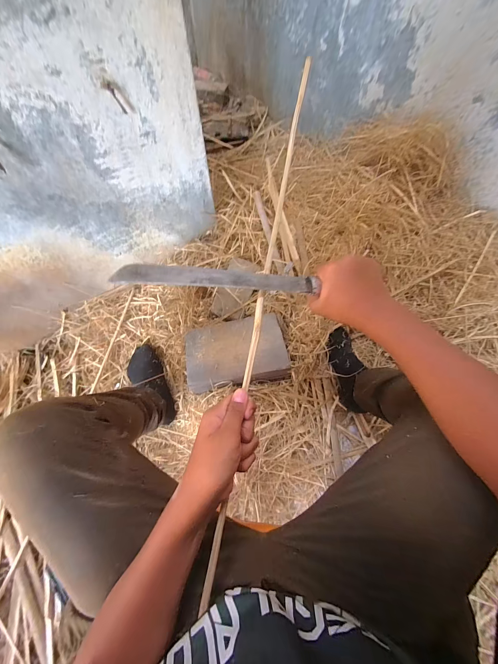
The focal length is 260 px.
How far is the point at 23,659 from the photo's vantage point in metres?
0.530

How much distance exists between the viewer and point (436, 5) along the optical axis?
26.22 inches

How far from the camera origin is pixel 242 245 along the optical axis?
2.928ft

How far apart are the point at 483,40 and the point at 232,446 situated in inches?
42.15

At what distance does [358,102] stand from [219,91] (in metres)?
0.867

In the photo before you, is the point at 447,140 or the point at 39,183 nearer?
the point at 39,183

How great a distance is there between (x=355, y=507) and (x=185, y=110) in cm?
83.4

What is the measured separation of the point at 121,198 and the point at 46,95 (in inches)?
8.81

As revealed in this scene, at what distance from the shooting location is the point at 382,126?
0.811 meters

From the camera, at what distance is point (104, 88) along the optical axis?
0.497m

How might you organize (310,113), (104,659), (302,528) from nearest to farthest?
(104,659) → (302,528) → (310,113)

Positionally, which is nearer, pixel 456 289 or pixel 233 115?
pixel 456 289

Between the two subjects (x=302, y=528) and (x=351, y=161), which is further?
(x=351, y=161)

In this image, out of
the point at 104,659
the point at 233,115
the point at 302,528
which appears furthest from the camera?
the point at 233,115

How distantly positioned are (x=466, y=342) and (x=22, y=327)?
4.117 ft

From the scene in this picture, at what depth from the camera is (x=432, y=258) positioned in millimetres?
746

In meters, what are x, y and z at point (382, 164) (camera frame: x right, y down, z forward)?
(0.421, -0.530, 0.829)

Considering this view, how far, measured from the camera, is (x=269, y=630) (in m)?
0.241

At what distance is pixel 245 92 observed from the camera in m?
1.402

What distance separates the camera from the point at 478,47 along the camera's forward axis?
645 mm

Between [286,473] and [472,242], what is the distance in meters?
0.834

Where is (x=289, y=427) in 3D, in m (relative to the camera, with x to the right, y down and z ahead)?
(0.108, 0.254, 0.697)

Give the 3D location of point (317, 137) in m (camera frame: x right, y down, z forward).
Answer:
(0.302, -0.859, 1.157)
